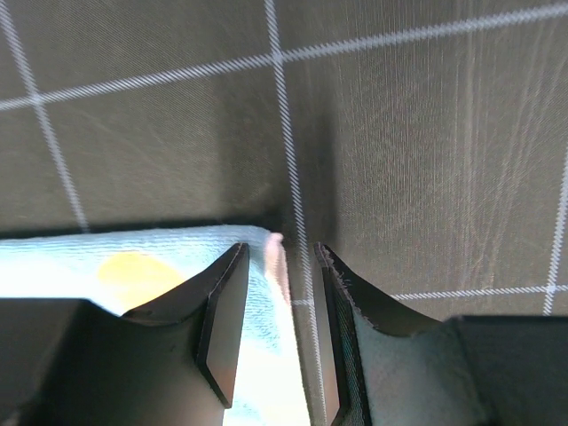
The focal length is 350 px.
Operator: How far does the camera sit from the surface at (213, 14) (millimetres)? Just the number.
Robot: 126
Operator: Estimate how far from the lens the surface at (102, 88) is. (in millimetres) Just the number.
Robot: 140
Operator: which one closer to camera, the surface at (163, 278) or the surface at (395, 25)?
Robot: surface at (395, 25)
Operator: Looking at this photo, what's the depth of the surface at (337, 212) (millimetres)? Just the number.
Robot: 148
